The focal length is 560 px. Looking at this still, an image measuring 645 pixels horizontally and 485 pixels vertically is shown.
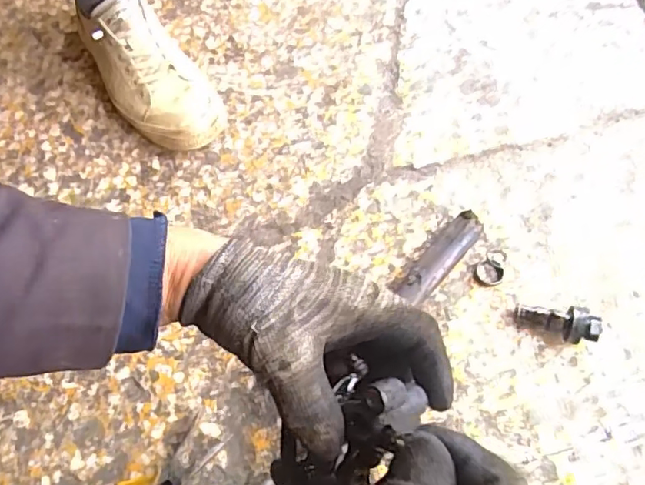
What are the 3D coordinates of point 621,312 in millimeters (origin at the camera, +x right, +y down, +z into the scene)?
(287, 68, 567)

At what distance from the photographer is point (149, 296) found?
269 millimetres

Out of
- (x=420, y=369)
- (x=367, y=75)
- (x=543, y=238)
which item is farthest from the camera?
(x=367, y=75)

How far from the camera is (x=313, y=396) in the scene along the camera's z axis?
0.257 metres

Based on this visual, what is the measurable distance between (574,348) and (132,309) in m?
0.438

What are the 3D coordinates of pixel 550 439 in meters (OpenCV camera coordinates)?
(0.203, 0.176, 0.518)

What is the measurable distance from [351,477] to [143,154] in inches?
18.50

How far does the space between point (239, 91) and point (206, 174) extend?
0.118 meters

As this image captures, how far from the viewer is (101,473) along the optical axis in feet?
1.614

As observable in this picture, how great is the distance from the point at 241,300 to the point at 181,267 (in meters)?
0.036

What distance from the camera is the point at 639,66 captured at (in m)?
0.693

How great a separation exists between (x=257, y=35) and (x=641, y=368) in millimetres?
552

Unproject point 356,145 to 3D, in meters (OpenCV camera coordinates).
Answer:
(0.037, -0.108, 0.642)

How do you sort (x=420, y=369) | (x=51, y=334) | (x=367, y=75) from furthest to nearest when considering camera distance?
(x=367, y=75) > (x=420, y=369) > (x=51, y=334)

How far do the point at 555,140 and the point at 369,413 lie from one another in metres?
0.494

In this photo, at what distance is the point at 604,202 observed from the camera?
24.20 inches

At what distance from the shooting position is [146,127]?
2.017 feet

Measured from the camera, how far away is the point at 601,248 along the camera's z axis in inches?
23.31

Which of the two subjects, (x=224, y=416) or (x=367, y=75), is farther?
(x=367, y=75)

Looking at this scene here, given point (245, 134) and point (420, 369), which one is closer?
point (420, 369)

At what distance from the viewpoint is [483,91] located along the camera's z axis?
0.676 metres

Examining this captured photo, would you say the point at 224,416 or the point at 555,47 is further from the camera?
the point at 555,47

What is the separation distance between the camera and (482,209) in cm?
61.0
